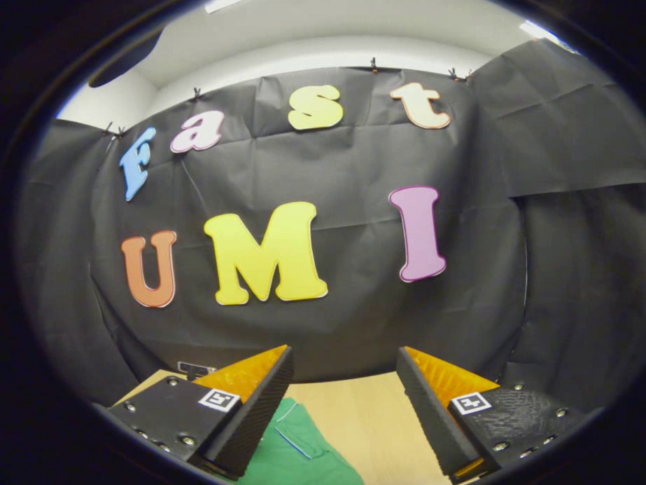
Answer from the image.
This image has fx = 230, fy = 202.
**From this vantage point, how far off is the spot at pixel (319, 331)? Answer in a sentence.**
Relative to the camera, the spot at pixel (319, 331) sits at a depth of 61.4cm.

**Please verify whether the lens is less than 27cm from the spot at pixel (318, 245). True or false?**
False

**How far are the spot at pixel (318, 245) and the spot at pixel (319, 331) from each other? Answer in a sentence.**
The distance separating the spot at pixel (318, 245) and the spot at pixel (319, 331) is roughly 28.6cm.

